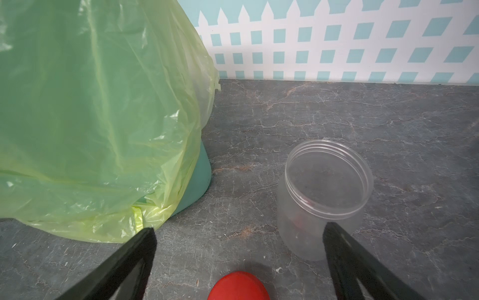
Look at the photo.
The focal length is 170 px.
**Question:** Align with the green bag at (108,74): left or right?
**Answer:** left

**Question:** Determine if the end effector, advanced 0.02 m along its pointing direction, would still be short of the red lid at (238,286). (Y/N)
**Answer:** Y

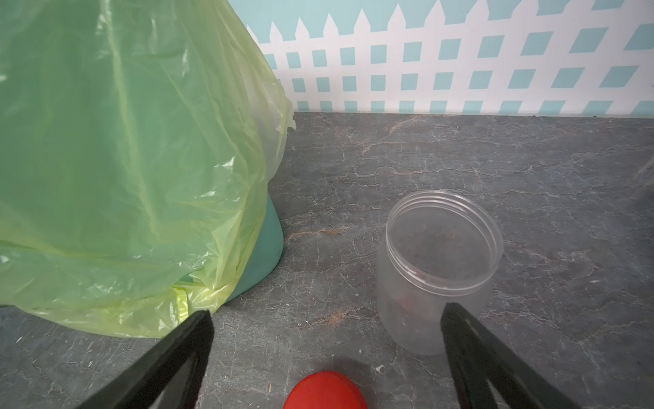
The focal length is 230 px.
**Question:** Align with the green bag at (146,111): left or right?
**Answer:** left

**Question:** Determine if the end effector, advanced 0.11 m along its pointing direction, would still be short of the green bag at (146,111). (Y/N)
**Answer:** N

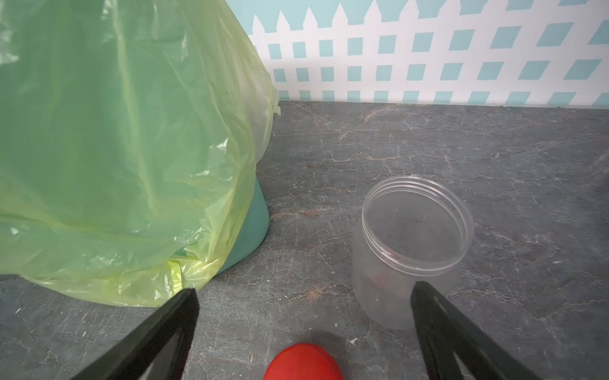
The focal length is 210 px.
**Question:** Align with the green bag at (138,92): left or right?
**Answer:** left

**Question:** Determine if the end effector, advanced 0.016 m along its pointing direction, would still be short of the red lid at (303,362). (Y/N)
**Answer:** Y

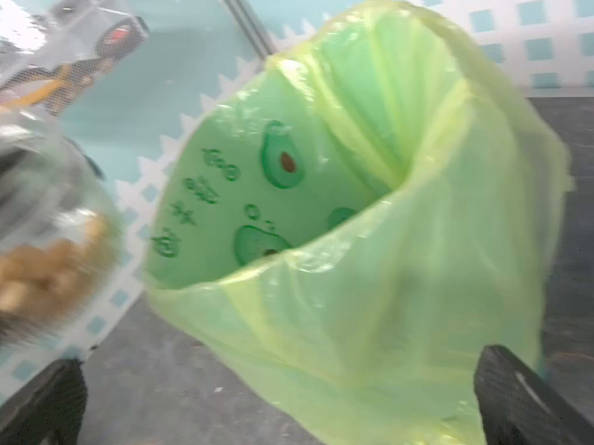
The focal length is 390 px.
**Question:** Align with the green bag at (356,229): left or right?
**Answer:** right

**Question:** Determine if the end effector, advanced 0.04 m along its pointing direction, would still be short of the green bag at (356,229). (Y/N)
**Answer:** Y

